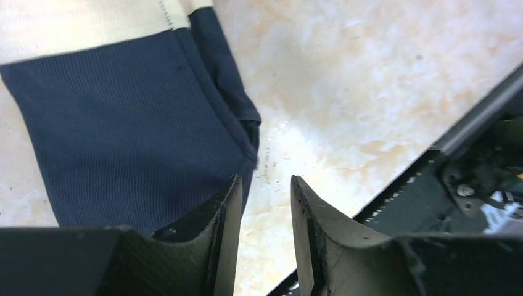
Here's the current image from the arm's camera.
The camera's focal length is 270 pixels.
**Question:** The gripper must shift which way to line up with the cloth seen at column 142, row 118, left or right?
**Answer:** Left

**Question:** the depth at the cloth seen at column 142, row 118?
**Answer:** Approx. 19.5 cm

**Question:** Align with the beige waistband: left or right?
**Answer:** Left

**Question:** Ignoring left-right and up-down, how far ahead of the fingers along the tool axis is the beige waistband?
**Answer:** Approx. 9.7 cm

